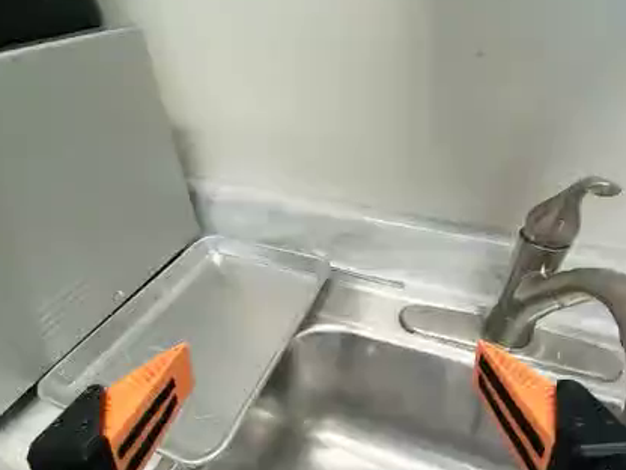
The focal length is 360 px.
<question>How far back from the lens is the tray near (x=211, y=330)? Use cm. Return JSON.</question>
<answer>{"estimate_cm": 45.5}</answer>
<question>I'd like the distance from the camera to the surface at (x=209, y=368). Use cm. Return JSON.</question>
<answer>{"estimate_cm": 40.6}</answer>
<question>How far into the scene is the surface at (x=151, y=33), counting from the camera? Use cm. Return JSON.</question>
<answer>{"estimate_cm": 49.2}</answer>
<question>Which is further into the scene, the surface at (x=262, y=119) or the surface at (x=408, y=339)? Return JSON.</question>
<answer>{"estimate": "surface at (x=262, y=119)"}</answer>
<question>Distance of the surface at (x=387, y=202) from the lens? Use cm. Return JSON.</question>
<answer>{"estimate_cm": 49.9}</answer>
<question>How far is the surface at (x=127, y=219) from where the picture was taken? Use cm. Return JSON.</question>
<answer>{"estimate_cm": 44.6}</answer>
<question>If you measured straight from the tray near (x=211, y=330) to the surface at (x=387, y=202) with a ruler, what would you get? Use cm. Return JSON.</question>
<answer>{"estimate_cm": 29.3}</answer>
